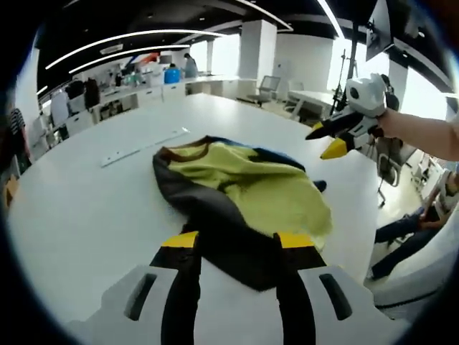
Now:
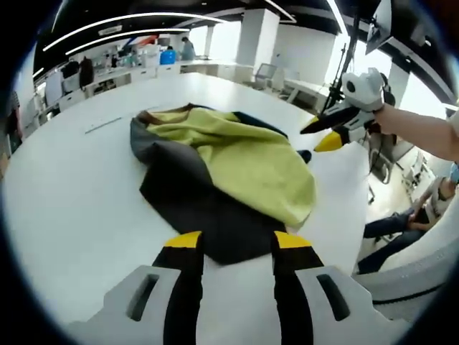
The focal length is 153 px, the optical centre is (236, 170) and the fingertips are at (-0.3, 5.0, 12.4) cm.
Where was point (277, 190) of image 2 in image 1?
[300, 223]
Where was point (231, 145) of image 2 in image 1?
[255, 182]
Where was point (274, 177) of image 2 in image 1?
[296, 211]
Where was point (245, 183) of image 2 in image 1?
[272, 220]
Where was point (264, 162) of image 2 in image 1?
[286, 197]
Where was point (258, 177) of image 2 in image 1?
[282, 213]
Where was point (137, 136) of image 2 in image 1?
[164, 179]
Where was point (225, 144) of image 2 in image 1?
[249, 182]
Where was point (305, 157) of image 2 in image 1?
[320, 187]
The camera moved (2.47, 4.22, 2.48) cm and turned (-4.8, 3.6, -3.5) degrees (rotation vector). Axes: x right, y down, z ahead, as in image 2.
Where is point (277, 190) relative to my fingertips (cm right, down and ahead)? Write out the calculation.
Same point in image 1: (300, 223)
Lens distortion: too large to triangulate
Estimated depth ≈ 19.7 cm
Right of the camera ≈ 5.6 cm
Down from the camera ≈ 2.7 cm
Offset = (right, down, depth) − fingertips = (5.6, 2.7, 19.7) − (-0.3, 5.0, 12.4) = (5.9, -2.3, 7.3) cm
Is that point where the fingertips would close? no
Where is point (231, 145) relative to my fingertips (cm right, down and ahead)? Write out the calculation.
Same point in image 1: (255, 182)
Lens distortion: small
Without the rotation = (255, 182) rotated by (4.8, -3.6, 3.5) degrees = (245, 170)
Parallax in y = 170 − 145 = 25 px
Pixels from centre = 170 − 170 = 0 px
Depth = (focal length × move down − pixels from centre × move ahead) / parallax = (153 × 4.22 − 0 × 2.48) / 25 = (645.66 − 0) / 25 = 645.66 / 25 = 25.8 cm
Right of the camera = (x − centre x) × depth / focal length = (231 − 236) × 25.8 / 153 = -0.8 cm
Down from the camera = (y − centre y) × depth / focal length = (145 − 170) × 25.8 / 153 = -4.2 cm
Offset = (right, down, depth) − fingertips = (-0.8, -4.2, 25.8) − (-0.3, 5.0, 12.4) = (-0.5, -9.2, 13.4) cm
Is that point where the fingertips would close? no
